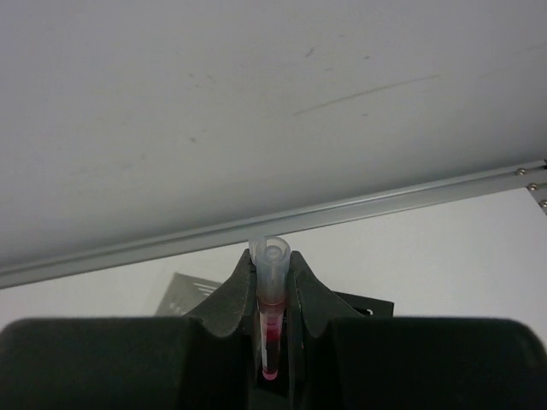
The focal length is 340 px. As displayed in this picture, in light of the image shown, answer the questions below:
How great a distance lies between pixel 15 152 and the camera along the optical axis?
1.419 feet

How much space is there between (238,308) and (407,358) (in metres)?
0.058

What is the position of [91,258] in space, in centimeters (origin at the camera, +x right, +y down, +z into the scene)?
(-31.1, 8.5, 55.8)

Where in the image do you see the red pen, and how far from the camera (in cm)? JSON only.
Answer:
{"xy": [269, 256], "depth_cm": 12.3}

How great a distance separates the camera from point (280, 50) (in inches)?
13.86

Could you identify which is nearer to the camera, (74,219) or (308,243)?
(308,243)

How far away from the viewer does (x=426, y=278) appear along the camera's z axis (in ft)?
1.280

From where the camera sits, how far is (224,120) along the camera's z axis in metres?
0.412

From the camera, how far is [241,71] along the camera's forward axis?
0.367 m

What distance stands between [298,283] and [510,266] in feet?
1.235

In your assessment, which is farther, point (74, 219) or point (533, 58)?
point (74, 219)

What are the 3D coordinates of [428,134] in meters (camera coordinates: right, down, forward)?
(0.200, -0.097, 0.444)

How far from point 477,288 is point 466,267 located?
0.026 meters

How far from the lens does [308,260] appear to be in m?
0.440

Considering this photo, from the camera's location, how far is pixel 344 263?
42.6cm

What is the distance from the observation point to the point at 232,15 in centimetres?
32.5

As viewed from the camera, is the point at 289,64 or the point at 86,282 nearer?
the point at 289,64

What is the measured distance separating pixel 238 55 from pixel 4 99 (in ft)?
0.892
